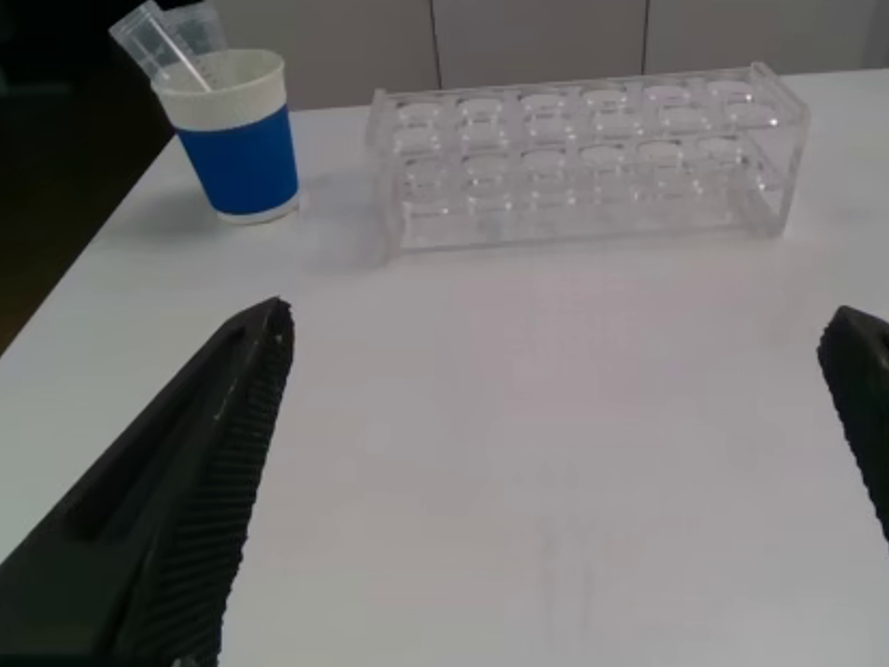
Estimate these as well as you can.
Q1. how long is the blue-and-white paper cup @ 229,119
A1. 10.7 centimeters.

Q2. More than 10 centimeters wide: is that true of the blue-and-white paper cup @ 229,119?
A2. No.

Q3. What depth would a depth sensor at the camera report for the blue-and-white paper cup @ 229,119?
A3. 40.5 centimeters.

